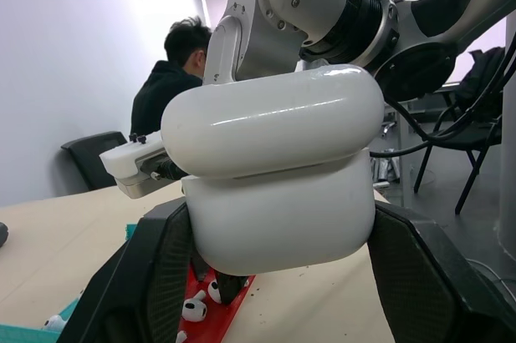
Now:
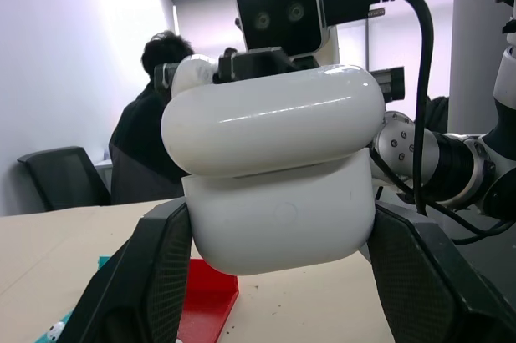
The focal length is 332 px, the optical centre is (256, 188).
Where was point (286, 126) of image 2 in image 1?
moved
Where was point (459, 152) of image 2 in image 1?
moved
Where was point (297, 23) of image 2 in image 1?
out of view
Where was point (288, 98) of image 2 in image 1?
moved
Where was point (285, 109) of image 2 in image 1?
moved
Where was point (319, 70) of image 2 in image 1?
on the gripper
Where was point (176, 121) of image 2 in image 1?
on the gripper
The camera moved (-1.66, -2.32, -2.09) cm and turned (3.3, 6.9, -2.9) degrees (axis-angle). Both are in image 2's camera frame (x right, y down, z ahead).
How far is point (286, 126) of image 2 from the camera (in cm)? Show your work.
Match in image 1: it moved, so can't triangulate
Estimated depth ≈ 7.5 cm
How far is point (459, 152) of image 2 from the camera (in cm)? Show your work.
Match in image 1: it moved, so can't triangulate
Estimated depth ≈ 26.0 cm
